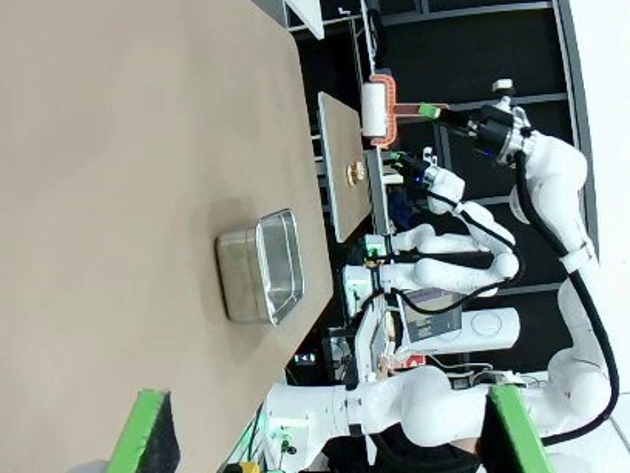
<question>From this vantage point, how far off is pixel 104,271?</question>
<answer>Along the camera's viewing axis, pixel 104,271 is 15.9 inches out.</answer>
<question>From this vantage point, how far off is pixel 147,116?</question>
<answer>Along the camera's viewing axis, pixel 147,116 is 19.6 inches out.</answer>
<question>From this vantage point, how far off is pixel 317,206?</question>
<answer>Along the camera's viewing axis, pixel 317,206 is 47.0 inches out.</answer>
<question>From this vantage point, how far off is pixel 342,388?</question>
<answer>Along the camera's viewing axis, pixel 342,388 is 45.0 inches out.</answer>
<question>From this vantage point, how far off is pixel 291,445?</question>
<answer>Along the camera's viewing axis, pixel 291,445 is 44.2 inches out.</answer>
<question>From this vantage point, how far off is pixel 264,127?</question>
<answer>Along the camera's viewing axis, pixel 264,127 is 34.8 inches out.</answer>
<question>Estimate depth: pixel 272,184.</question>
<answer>The estimated depth of pixel 272,184 from the camera is 34.7 inches.</answer>
